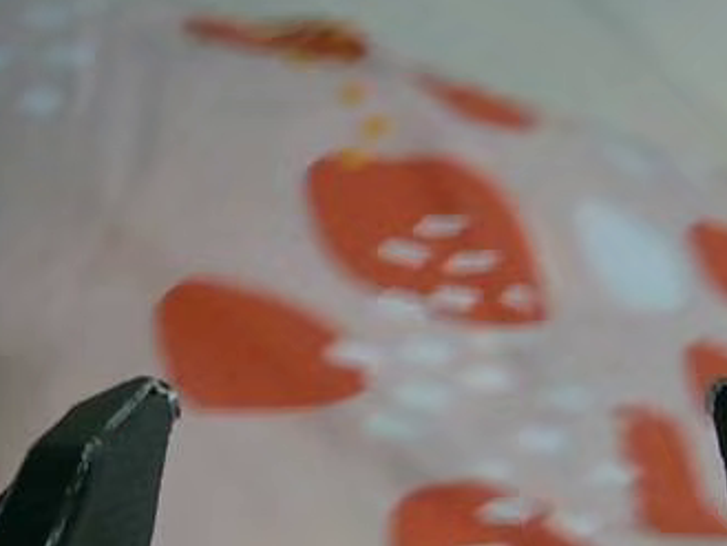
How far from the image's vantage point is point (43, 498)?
0.263 ft

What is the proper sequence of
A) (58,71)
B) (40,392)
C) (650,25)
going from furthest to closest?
1. (650,25)
2. (58,71)
3. (40,392)

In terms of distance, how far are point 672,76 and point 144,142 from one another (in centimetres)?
72.8

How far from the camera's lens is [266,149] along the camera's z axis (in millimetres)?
290

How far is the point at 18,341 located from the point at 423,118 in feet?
0.561

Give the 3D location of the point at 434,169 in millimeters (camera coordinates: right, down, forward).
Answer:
(25, -36, 319)

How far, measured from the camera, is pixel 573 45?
810 mm

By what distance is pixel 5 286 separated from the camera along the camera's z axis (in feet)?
0.771

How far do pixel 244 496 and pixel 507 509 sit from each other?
77mm

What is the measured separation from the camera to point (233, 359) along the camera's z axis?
9.52 inches

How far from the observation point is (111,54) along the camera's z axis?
301 mm

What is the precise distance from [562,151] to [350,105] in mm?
101

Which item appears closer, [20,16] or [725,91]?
[20,16]

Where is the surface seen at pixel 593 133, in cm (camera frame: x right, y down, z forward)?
(10.4, -6.2, 40.6)

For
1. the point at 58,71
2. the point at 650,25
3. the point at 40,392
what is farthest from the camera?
the point at 650,25

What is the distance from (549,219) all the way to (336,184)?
91 millimetres

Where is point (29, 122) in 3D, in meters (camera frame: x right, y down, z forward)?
(-0.098, -0.044, 0.269)

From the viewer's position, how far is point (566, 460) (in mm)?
273

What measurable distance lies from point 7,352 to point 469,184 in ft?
0.551

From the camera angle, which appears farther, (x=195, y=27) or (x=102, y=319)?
(x=195, y=27)

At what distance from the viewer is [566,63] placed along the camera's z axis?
792mm

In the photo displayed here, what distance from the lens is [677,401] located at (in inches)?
12.66
